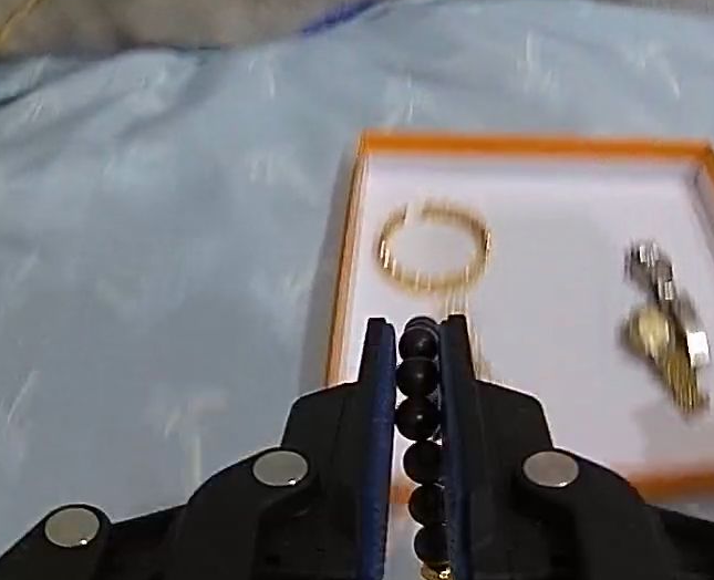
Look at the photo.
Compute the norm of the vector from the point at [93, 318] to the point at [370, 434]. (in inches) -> 10.9 inches
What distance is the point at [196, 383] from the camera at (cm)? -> 30.5 centimeters
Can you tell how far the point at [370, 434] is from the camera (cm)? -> 8.5 centimeters
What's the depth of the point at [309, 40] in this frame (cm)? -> 44.9 centimeters
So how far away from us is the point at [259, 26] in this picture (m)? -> 0.460 meters
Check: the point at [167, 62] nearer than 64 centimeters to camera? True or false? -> True
